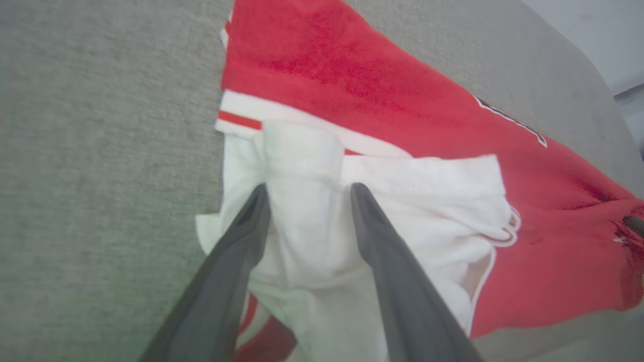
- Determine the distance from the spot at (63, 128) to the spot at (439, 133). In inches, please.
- About 7.1in.
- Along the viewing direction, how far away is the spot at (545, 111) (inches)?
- Estimated at 8.9in.
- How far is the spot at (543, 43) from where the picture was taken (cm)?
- 28.5cm from the camera.
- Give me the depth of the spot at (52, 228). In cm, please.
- I'd estimate 7.9cm.
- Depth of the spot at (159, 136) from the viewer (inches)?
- 3.8in.
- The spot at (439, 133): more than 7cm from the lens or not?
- yes
